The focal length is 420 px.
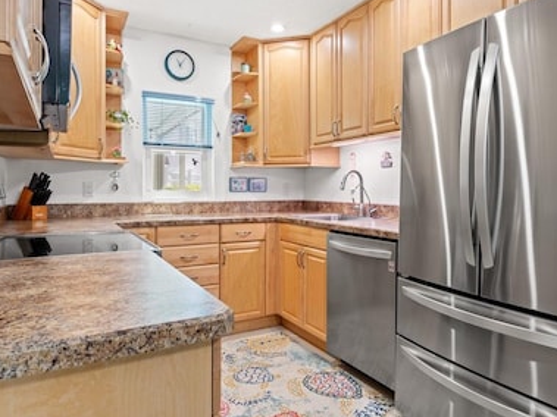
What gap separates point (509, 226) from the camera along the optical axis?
1.45 metres

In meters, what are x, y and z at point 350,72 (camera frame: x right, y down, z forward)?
(0.52, -0.99, 2.95)

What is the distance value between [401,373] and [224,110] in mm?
2653

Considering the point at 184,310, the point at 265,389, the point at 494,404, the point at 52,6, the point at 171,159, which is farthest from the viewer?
the point at 171,159

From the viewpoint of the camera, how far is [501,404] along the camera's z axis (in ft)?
4.90

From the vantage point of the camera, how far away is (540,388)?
1388mm

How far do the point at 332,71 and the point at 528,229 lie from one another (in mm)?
2126

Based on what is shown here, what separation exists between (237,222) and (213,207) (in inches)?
24.1

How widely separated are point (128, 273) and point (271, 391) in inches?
61.5

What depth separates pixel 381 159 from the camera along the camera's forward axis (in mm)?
3122

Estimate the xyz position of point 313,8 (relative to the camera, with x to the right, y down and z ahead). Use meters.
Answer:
(0.26, -1.44, 2.91)

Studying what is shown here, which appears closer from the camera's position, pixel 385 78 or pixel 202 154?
pixel 385 78

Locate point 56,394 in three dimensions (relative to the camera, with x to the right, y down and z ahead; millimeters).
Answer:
(-333, 278, 655)

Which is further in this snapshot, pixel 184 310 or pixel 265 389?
pixel 265 389

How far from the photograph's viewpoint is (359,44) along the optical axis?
9.33 ft

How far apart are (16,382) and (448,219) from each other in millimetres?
1531

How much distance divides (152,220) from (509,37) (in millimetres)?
2361

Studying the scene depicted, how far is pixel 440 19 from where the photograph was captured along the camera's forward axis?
7.16 ft

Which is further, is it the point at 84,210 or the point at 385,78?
the point at 84,210

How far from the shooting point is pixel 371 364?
91.9 inches

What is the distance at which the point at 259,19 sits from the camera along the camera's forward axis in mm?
3119

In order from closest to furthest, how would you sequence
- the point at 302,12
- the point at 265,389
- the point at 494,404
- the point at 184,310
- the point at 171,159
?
1. the point at 184,310
2. the point at 494,404
3. the point at 265,389
4. the point at 302,12
5. the point at 171,159

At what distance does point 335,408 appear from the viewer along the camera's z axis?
85.7 inches
